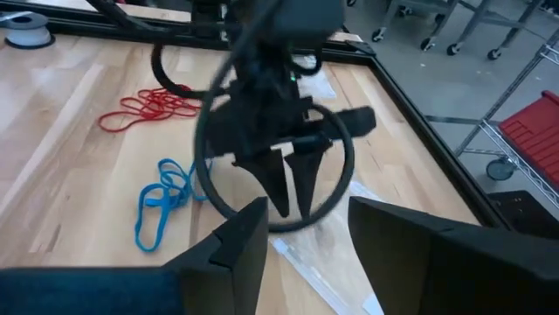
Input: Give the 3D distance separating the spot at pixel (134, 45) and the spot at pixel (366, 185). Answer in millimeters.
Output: 482 millimeters.
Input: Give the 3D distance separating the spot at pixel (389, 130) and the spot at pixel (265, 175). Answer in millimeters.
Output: 290 millimeters.
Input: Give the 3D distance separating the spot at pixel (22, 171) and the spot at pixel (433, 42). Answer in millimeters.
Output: 3530 millimeters.
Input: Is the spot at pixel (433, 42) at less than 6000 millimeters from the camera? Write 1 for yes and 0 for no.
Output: 1
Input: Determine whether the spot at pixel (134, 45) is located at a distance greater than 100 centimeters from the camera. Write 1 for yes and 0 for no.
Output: 0
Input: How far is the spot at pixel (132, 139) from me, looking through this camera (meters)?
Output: 0.358 meters.
